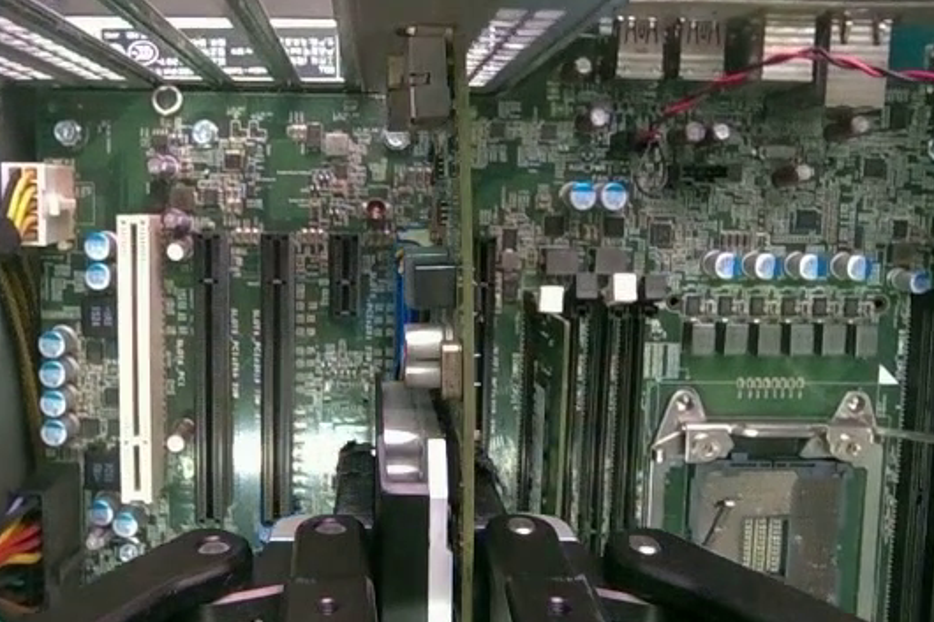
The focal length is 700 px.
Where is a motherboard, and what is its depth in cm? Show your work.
Location: (698, 286)
Endpoints: (43, 298), (919, 349)
Size in the image = sqrt((919 - 43)^2 + (349 - 298)^2) = 877 px
Actual size ≈ 27.5 cm
Distance = focal length * actual size / size in the image = 700 * 27.5 / 877 = 21.9 cm
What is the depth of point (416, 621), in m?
0.109
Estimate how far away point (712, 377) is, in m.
0.218
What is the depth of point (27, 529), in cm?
19.2
